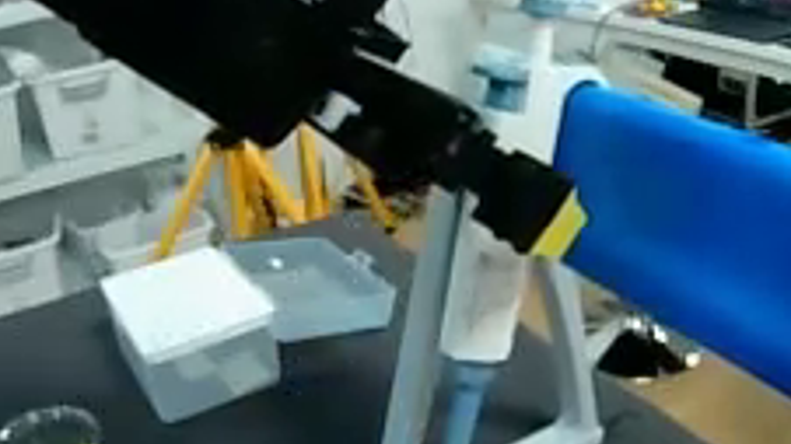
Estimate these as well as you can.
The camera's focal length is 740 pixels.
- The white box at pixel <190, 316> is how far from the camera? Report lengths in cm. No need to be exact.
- 53 cm
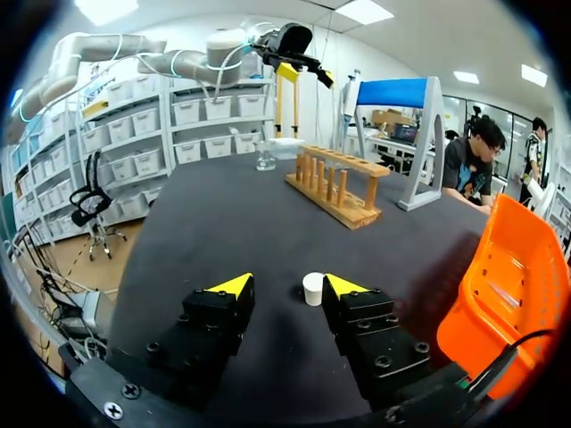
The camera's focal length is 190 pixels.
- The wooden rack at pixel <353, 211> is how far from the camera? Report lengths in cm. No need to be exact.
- 28 cm
